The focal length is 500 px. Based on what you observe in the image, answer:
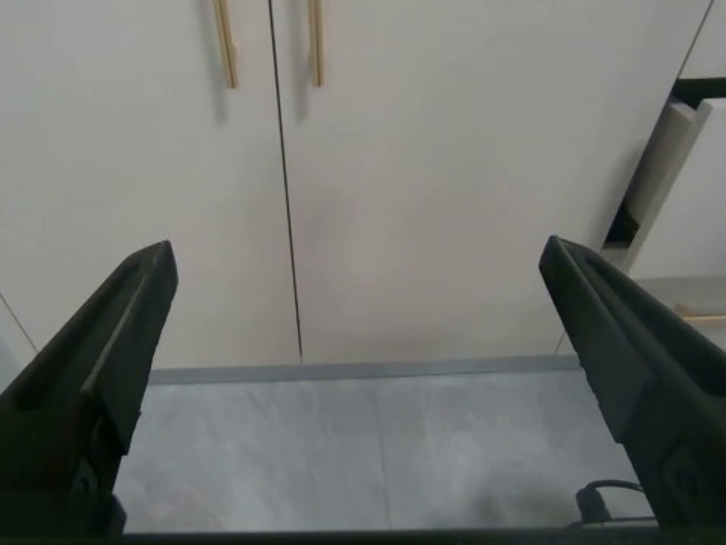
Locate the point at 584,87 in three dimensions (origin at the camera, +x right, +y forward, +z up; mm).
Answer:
(222, 518, 188)

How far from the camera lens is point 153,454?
760 mm

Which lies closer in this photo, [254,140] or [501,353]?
[254,140]

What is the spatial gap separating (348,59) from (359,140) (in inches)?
3.33

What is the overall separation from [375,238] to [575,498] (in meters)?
0.497

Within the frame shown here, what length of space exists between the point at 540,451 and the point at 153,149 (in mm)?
714

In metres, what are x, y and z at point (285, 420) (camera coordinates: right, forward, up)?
(-0.133, 0.815, -0.246)

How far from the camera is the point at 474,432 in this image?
818mm

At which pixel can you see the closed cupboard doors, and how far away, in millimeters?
[449,180], 576 millimeters

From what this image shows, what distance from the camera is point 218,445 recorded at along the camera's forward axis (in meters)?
0.778

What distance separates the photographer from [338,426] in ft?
2.665

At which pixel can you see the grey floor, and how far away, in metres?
(342, 439), 0.796 metres

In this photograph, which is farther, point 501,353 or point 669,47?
point 501,353

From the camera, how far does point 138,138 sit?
0.502 m

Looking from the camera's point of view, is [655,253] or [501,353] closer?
[655,253]

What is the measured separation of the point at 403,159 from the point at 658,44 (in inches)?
10.44

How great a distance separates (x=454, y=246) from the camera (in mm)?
642

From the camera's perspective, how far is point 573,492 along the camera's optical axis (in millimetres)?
757

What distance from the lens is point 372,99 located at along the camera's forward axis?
0.502 meters
